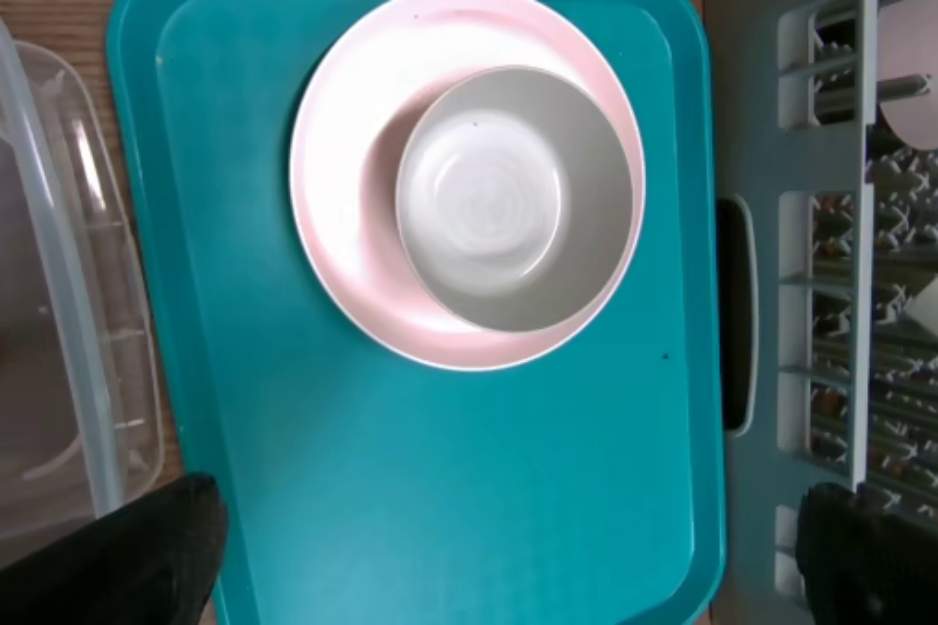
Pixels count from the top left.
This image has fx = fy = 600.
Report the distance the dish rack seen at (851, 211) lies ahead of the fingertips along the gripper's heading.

22.6 centimeters

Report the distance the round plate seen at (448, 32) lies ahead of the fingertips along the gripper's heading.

24.8 centimeters

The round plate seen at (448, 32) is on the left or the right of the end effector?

left

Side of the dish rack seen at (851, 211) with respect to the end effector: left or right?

right

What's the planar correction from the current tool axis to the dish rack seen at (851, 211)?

right 17.4 centimeters, down 2.5 centimeters

